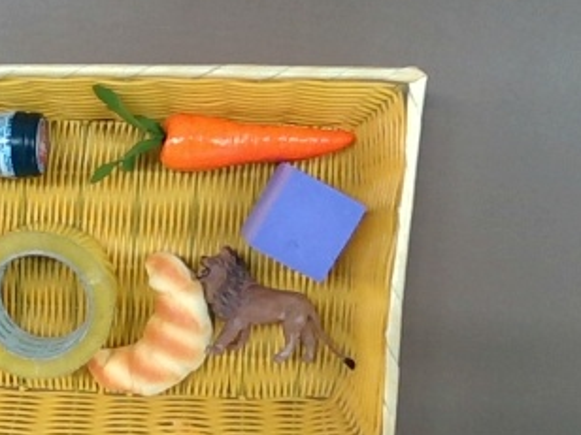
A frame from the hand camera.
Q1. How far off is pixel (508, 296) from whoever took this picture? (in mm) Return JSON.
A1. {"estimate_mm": 599}

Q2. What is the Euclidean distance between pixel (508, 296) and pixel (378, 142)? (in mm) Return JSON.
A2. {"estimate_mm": 167}

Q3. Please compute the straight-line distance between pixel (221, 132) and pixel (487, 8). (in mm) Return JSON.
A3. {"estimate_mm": 219}

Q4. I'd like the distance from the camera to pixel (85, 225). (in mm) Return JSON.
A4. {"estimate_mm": 551}

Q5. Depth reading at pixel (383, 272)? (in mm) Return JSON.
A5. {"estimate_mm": 530}

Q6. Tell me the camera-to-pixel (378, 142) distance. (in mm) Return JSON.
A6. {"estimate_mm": 541}

